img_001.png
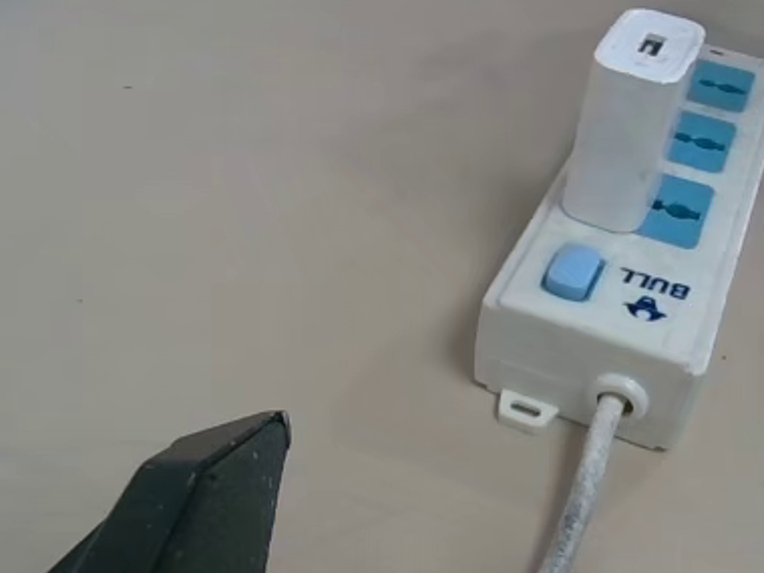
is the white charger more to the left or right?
right
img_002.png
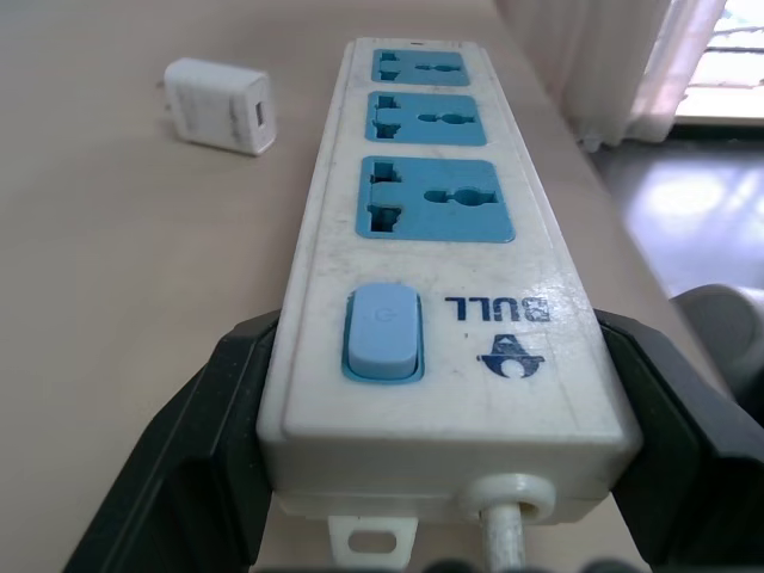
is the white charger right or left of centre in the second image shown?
left
